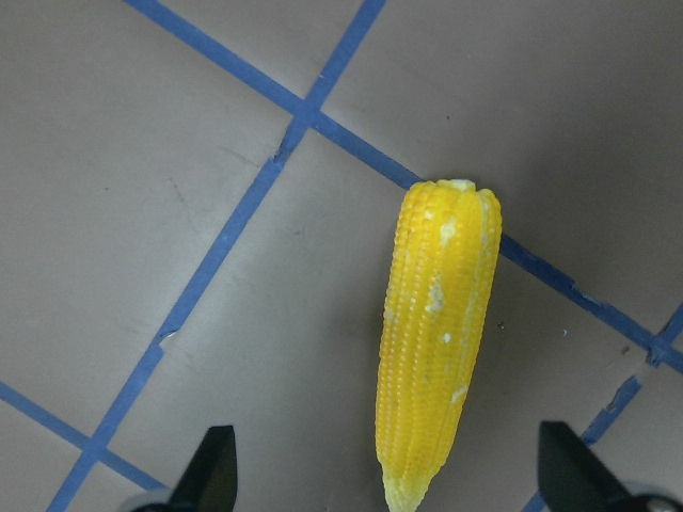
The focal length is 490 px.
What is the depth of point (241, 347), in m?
0.287
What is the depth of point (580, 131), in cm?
26.3
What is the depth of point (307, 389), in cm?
29.0
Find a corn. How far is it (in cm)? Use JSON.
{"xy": [446, 240], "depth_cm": 22.9}
